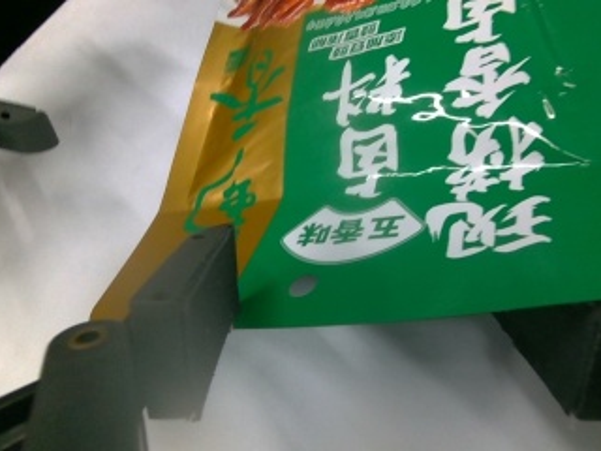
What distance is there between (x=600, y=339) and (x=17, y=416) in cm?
9.5

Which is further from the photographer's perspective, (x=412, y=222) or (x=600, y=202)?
(x=412, y=222)

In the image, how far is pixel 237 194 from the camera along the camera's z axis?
143 mm

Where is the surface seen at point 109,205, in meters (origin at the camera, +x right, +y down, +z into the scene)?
(-0.088, -0.009, 0.196)

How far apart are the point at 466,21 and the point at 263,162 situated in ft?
0.262

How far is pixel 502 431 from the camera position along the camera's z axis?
0.296 ft

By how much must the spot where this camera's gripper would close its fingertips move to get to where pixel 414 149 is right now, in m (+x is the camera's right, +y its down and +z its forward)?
(0.017, -0.028, 0.005)

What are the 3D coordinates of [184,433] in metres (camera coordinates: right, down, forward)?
(-0.036, 0.064, 0.129)

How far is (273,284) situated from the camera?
100mm

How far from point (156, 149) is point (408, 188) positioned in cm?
13.1

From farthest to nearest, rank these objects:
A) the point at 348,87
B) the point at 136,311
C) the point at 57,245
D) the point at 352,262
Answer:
1. the point at 57,245
2. the point at 348,87
3. the point at 352,262
4. the point at 136,311

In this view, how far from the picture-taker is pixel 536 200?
86 millimetres

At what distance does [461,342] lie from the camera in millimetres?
101

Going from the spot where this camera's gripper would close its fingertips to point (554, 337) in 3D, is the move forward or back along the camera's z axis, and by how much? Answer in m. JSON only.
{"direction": "back", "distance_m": 0.042}

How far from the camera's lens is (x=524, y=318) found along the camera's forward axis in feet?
0.251

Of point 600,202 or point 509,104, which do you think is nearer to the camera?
point 600,202

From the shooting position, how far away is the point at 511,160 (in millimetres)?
103

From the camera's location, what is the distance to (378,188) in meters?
0.119

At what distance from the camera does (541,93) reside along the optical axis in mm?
105

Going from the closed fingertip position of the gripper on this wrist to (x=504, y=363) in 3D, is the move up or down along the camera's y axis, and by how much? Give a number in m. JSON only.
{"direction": "down", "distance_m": 0.027}

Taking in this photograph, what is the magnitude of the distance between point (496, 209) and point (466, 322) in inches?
1.18

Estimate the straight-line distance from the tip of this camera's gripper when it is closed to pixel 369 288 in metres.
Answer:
0.012

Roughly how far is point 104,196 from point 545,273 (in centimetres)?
19.1

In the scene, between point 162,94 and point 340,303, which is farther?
point 162,94

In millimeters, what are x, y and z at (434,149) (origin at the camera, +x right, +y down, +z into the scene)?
(38, -22, 113)

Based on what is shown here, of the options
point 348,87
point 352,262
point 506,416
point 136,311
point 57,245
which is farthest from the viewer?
point 57,245

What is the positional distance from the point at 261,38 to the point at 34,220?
150mm
